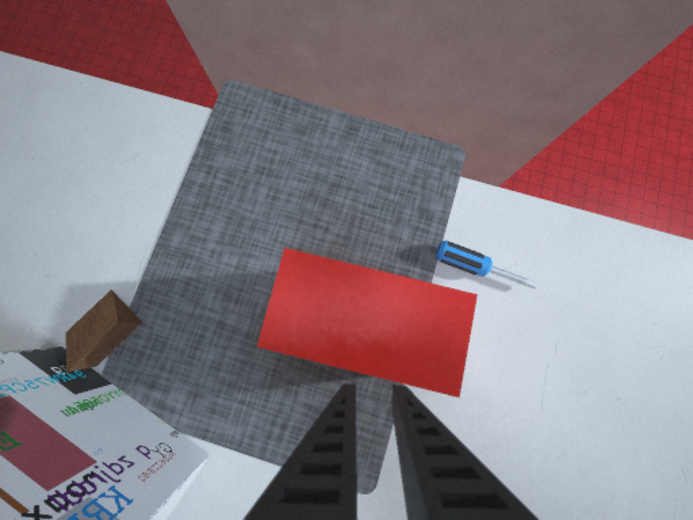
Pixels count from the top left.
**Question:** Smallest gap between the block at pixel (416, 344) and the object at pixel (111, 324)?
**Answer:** 5.2 in.

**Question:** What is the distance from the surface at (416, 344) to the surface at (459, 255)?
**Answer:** 4.9 in.

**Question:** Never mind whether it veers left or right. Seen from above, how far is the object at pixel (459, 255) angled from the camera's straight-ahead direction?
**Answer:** 73°.

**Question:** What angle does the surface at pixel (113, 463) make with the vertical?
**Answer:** 0°.

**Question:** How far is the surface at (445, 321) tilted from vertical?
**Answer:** 90°.

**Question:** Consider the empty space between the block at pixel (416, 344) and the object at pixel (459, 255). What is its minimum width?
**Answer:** 1.4 in.

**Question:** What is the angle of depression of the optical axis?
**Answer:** 80°.

